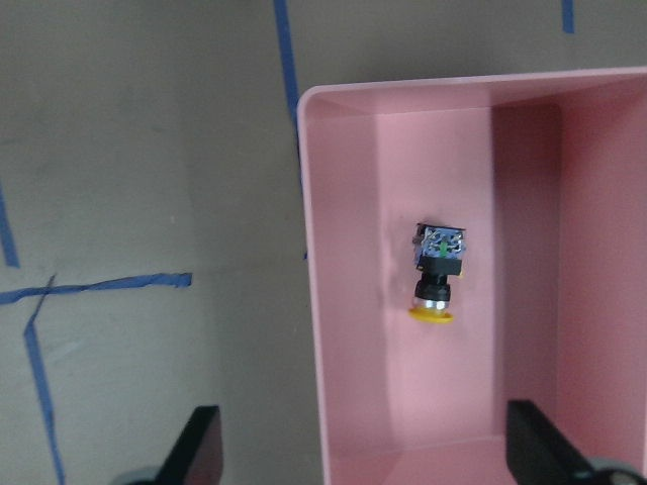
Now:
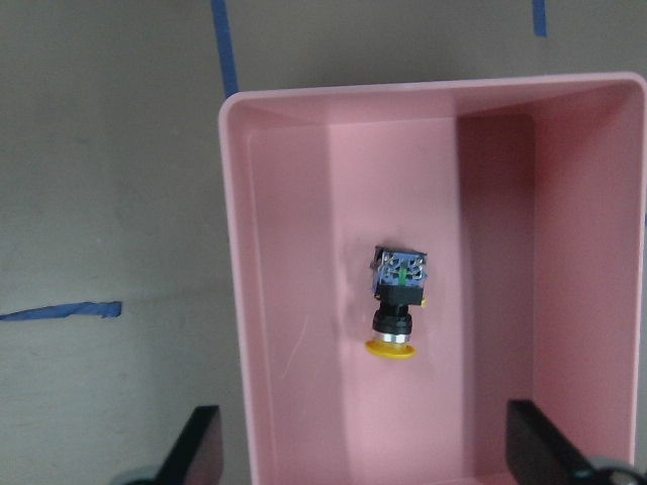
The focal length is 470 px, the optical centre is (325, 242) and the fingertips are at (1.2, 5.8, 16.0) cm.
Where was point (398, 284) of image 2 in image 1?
[439, 256]
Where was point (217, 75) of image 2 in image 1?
[278, 70]
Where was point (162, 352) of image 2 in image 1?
[226, 318]
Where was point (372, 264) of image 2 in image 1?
[414, 239]
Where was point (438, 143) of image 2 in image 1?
[474, 131]
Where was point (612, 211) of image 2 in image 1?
[632, 194]
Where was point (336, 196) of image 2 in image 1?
[382, 178]
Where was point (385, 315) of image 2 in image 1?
[427, 284]
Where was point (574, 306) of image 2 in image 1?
[597, 282]
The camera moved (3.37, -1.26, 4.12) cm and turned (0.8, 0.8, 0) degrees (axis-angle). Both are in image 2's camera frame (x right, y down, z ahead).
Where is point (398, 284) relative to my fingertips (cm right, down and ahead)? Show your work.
Same point in image 1: (439, 256)
Lens distortion: small
With the camera's turn undone = (439, 256) rotated by (-0.8, -0.8, 0) degrees = (432, 263)
Parallax in x = 432 - 398 = 34 px
Pixels from centre = 432 - 325 = 107 px
Depth = (focal length * move right - pixels from centre * move ahead) / parallax = (470 * 3.37 - 107 * 4.12) / 34 = (1583.9 - 440.84) / 34 = 1143.06 / 34 = 33.6 cm
Right of the camera = (x - centre x) * depth / focal length = (398 - 325) * 33.6 / 470 = 5.2 cm
Down from the camera = (y - centre y) * depth / focal length = (284 - 242) * 33.6 / 470 = 3.0 cm
Offset = (right, down, depth) - fingertips = (5.2, 3.0, 33.6) - (1.2, 5.8, 16.0) = (4.0, -2.8, 17.6) cm
Is that point where the fingertips would close? no
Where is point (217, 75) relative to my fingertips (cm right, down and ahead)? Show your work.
Same point in image 1: (278, 70)
Lens distortion: small
With the camera's turn undone = (278, 70) rotated by (-0.8, -0.8, 0) degrees = (272, 77)
Parallax in x = 272 - 217 = 55 px
Pixels from centre = 272 - 325 = -53 px
Depth = (focal length * move right - pixels from centre * move ahead) / parallax = (470 * 3.37 - (-53) * 4.12) / 55 = (1583.9 - (-218.36)) / 55 = 1802.26 / 55 = 32.8 cm
Right of the camera = (x - centre x) * depth / focal length = (217 - 325) * 32.8 / 470 = -7.5 cm
Down from the camera = (y - centre y) * depth / focal length = (75 - 242) * 32.8 / 470 = -11.7 cm
Offset = (right, down, depth) - fingertips = (-7.5, -11.7, 32.8) - (1.2, 5.8, 16.0) = (-8.7, -17.5, 16.8) cm
Is that point where the fingertips would close? no
